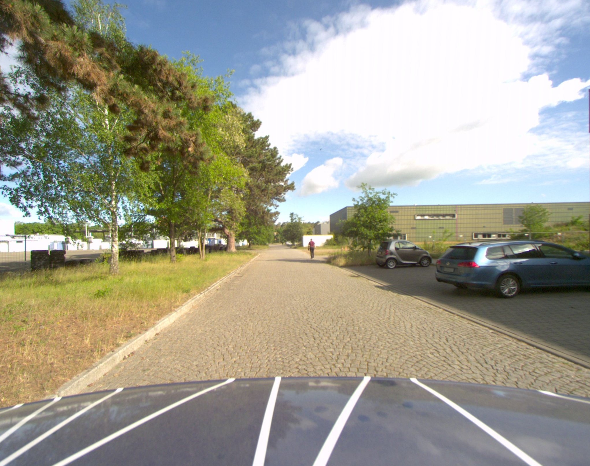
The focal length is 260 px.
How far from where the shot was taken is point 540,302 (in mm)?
7148

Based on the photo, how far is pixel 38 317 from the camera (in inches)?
182

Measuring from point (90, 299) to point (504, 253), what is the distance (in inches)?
411

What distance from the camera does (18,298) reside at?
5.98m

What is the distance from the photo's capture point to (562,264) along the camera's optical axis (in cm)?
724

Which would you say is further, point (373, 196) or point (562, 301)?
point (373, 196)

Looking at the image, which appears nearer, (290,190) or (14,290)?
(14,290)

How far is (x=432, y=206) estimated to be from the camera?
72238 mm

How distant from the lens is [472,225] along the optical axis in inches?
2865

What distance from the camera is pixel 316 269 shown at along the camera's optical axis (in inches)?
618

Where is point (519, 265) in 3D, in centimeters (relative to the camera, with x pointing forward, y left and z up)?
(714, -574, -86)

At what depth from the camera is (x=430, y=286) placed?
32.6ft

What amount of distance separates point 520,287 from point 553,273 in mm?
889

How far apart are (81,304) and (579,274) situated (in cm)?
1200

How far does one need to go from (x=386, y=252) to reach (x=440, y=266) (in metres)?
6.44

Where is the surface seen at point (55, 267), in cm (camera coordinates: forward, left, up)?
(1204, 1168, -168)

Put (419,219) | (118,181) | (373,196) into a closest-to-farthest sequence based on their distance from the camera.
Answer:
(118,181) → (373,196) → (419,219)

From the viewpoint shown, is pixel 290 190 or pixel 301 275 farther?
pixel 290 190

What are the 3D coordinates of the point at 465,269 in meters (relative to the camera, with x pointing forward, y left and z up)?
(7.37, -4.55, -1.01)

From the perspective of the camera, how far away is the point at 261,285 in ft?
33.4

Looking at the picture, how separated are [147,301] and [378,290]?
718 centimetres

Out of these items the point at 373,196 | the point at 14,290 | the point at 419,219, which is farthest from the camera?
the point at 419,219

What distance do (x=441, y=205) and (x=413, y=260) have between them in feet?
218
